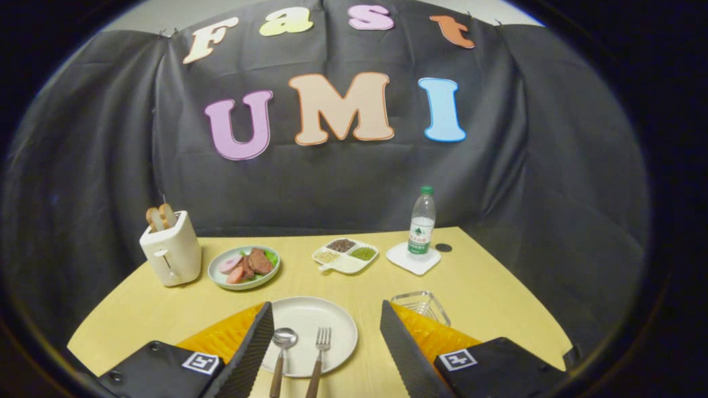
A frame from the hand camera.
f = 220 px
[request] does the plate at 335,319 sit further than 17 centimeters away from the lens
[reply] yes
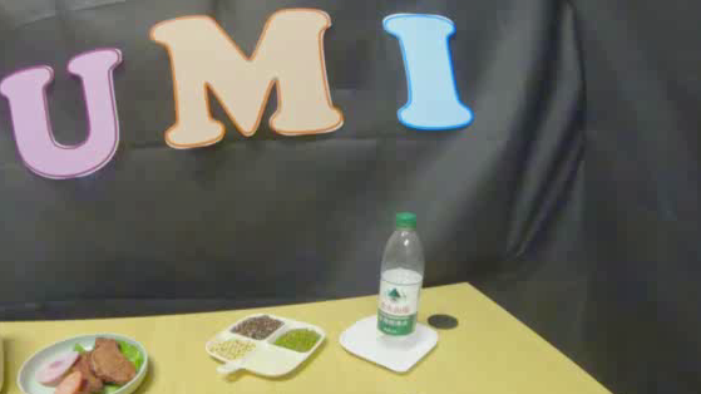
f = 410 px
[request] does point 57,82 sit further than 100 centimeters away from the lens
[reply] no
